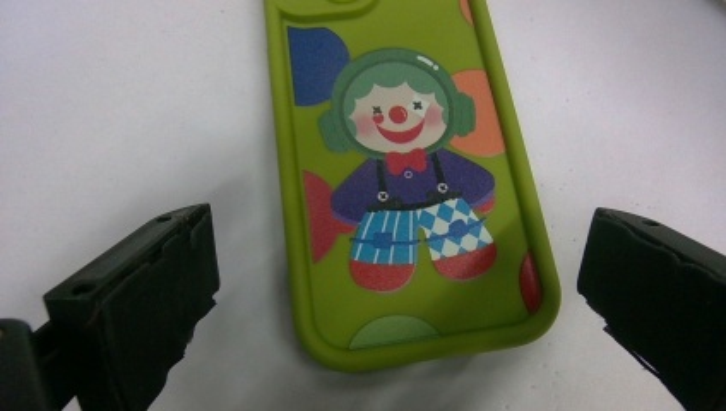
The depth of the point at (365, 57) is 12.1 centimetres.
The distance from the point at (336, 336) to the phone case at (411, 184) is 4.8 centimetres.
Between the point at (310, 208) and the point at (365, 57), the distance is 5.3 centimetres.
In this image, the depth of the phone case at (411, 184) is roughly 11.1 centimetres.
From where the picture was taken, the point at (310, 208) is about 10.9 centimetres away.
As far as I can tell, the point at (408, 17) is 12.5 centimetres from the camera.
The nearer to the camera, of the point at (168, 353) and the point at (528, 216), is the point at (168, 353).
The point at (555, 77) appears at a camera distance of 13.2 centimetres.
